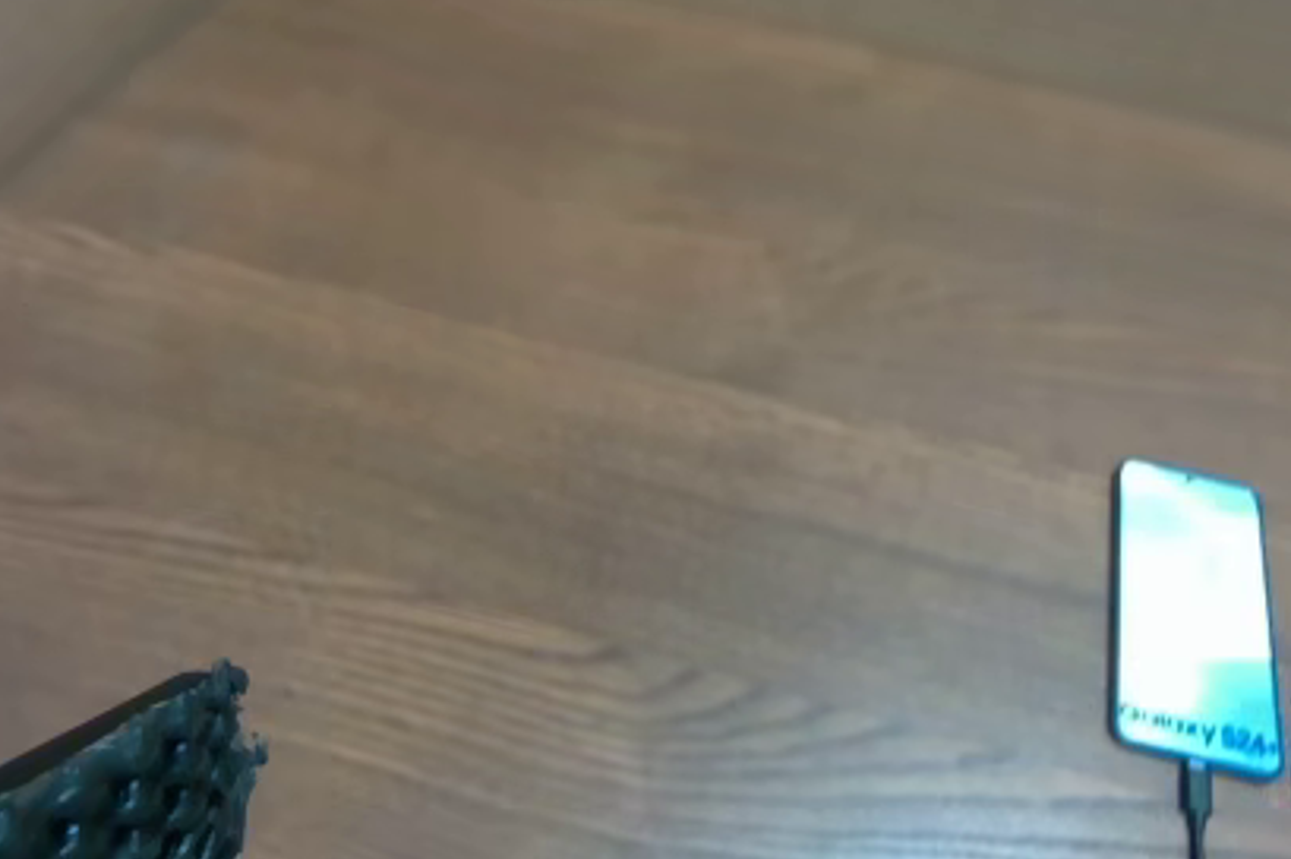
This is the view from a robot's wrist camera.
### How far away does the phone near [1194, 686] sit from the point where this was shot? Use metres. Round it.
Its depth is about 0.47 metres.

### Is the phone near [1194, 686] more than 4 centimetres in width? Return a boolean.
True

